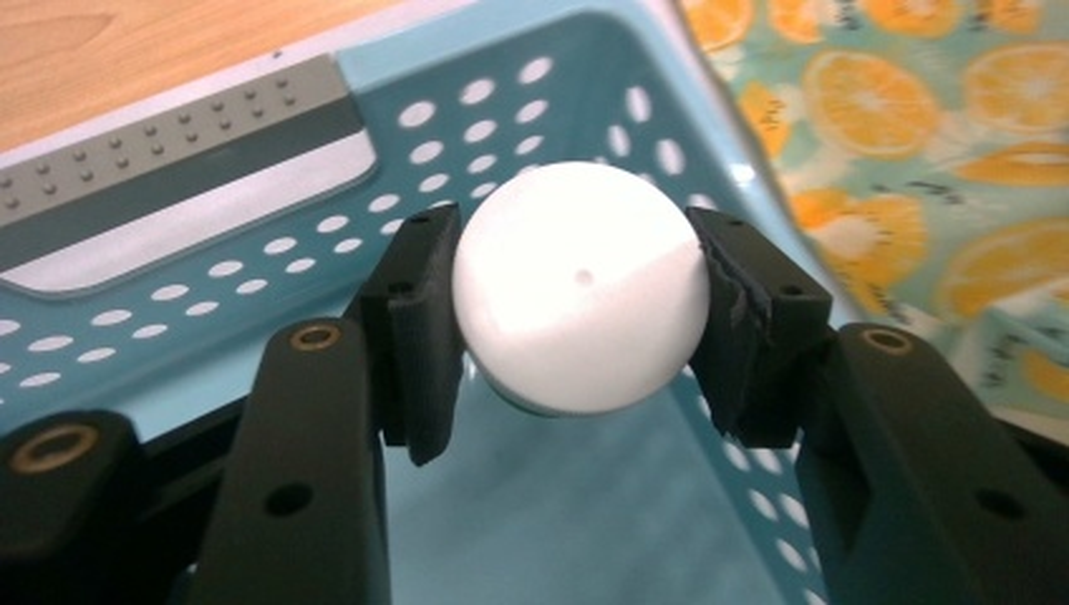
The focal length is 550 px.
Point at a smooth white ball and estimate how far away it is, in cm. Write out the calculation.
Location: (581, 278)
Opposite edges: (455, 288), (707, 288)
Size in pixels = 707 - 455 = 252 px
Physical size: about 4.5 cm
Distance from the camera = focal length * physical size / size in pixels = 550 * 4.5 / 252 = 9.8 cm
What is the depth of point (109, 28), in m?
0.216
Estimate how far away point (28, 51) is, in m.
0.210
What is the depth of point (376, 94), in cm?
11.4
